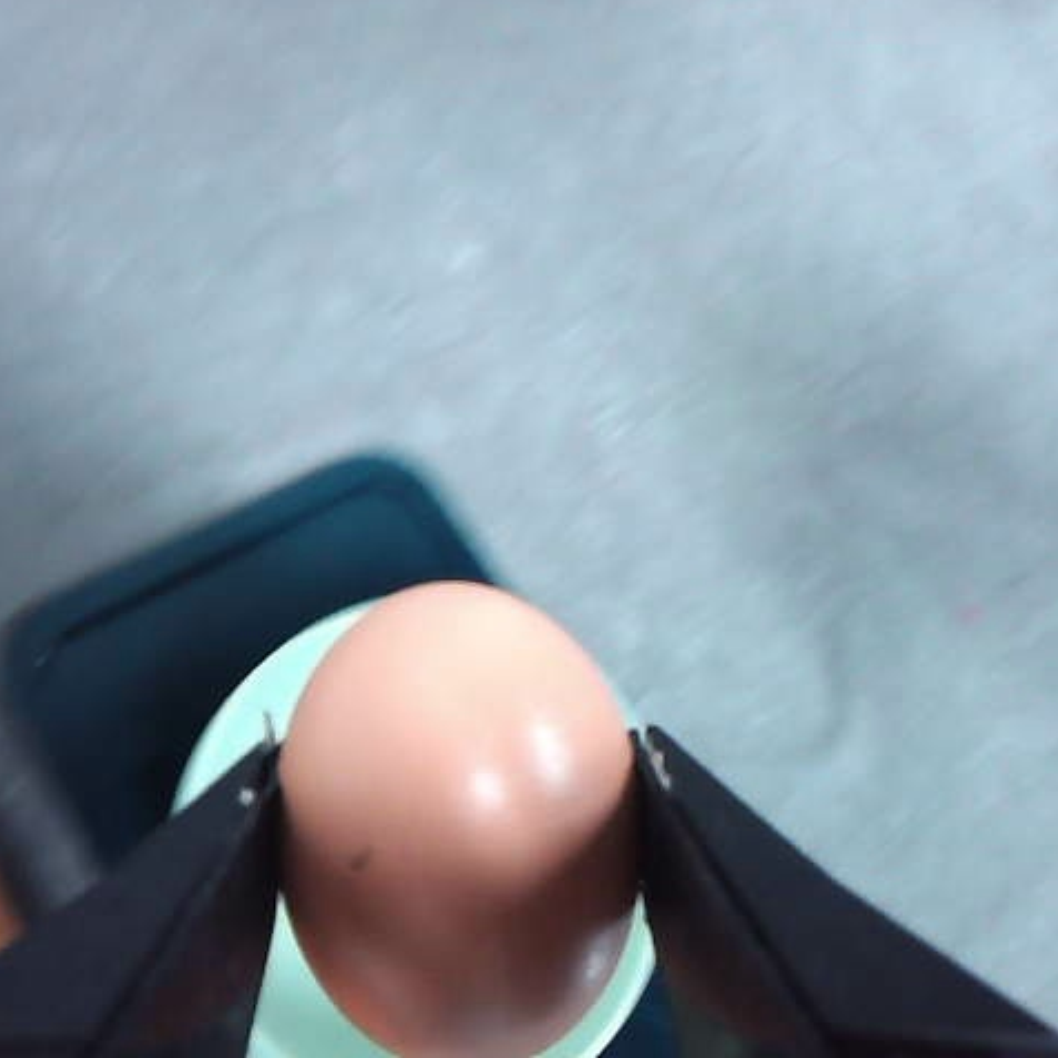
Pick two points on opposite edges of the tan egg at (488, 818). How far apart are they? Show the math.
True span ≈ 3.8 cm
Opposite edges: (286, 823), (635, 816)
Apparent span = √((635 − 286)² + (823 − 816)²) = 349 px
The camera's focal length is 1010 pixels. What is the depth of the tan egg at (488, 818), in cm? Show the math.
Distance from the camera = focal length × true span / apparent span = 1010 × 3.8 / 349 = 11.0 cm
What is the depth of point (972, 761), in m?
0.41
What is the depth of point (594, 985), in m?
0.11
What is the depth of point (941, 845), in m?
0.39
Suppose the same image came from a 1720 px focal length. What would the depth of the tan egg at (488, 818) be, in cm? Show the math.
Distance from the camera = focal length × true span / apparent span = 1720 × 3.8 / 349 = 18.7 cm
